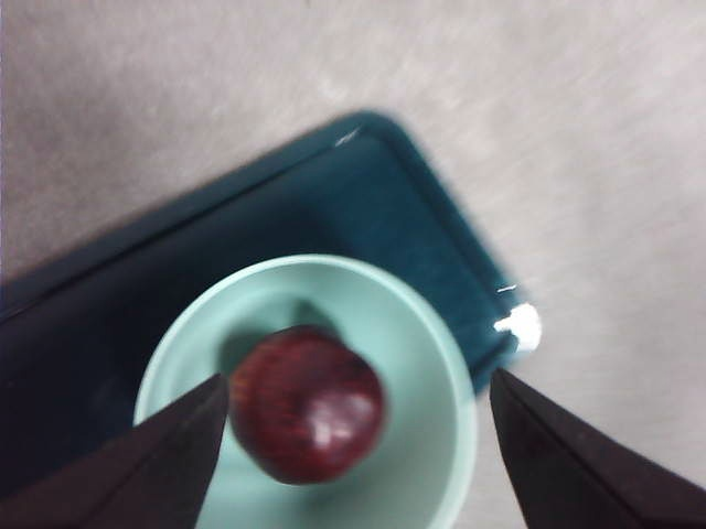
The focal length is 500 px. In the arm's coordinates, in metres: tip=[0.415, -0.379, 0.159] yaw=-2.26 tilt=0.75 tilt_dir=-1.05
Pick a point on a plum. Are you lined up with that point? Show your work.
Plum: pixel (307, 402)
Where the gripper would land if lowered straight down: (312, 402)
Gap right in the picture ≈ -0.002 m
Gap up in the picture ≈ 0.001 m
Picture right, in the arm's axes = (cos(yaw), sin(yaw)) = (cos(-2.26), sin(-2.26)) = (-0.636, -0.772)
Picture up, in the arm's axes = (-sin(yaw), cos(yaw)) = (0.772, -0.636)
Move = gap right × picture right + gap up × picture up = -0.002 × (-0.636, -0.772) + 0.001 × (0.772, -0.636) = (0.002, 0.001) m
Goal = tip + move = (0.415, -0.379) + (0.002, 0.001) = (0.417, -0.378) m
Distance to move = √(0.002² + 0.001²) = 0.002 m
Lined up (within 0.02 m)? 0.002 < 0.02, so yes
